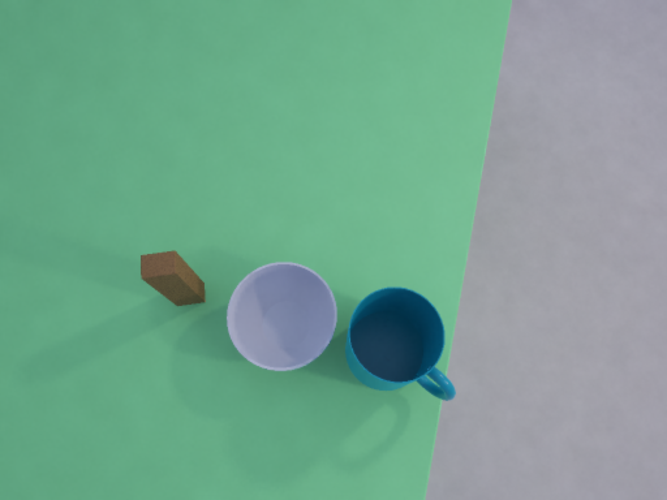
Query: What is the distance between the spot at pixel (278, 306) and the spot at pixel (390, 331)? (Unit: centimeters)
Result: about 11.9 cm
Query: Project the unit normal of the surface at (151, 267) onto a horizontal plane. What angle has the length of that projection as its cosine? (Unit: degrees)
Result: about 90 deg
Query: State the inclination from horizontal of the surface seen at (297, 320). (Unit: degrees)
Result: about 0 deg
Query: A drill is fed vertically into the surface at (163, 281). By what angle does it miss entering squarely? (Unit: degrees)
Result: about 89 deg
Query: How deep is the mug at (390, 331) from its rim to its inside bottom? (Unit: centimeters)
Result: about 9.3 cm
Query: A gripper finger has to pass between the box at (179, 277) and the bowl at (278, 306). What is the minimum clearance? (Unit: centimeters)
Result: about 3.8 cm
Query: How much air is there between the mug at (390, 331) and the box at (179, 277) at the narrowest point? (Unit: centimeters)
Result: about 15.3 cm
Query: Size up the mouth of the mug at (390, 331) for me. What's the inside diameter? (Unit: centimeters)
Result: about 7.8 cm
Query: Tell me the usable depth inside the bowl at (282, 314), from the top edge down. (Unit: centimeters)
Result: about 4.8 cm
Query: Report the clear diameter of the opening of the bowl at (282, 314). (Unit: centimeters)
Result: about 9.9 cm
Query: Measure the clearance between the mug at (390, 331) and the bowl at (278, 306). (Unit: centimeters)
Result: about 1.2 cm
